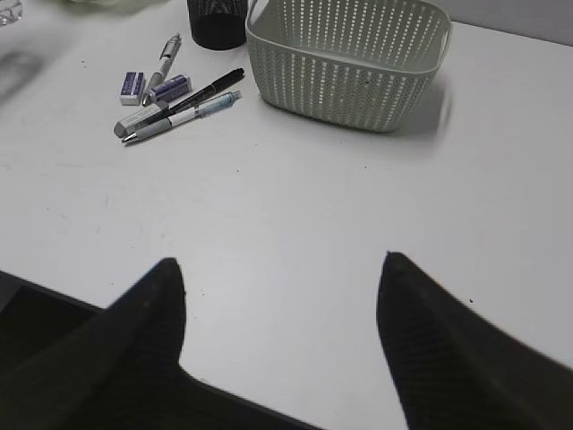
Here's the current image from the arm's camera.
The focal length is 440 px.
> Right or left: which way to slide the gripper toward the basket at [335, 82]? Use a full sentence.
Relative to the end effector, the basket falls on the right.
> By how much should the gripper move forward to bring its tips level with the basket (cm)? Use a full sentence.
For the fingertips to be even with the basket, the arm must advance 35.4 centimeters.
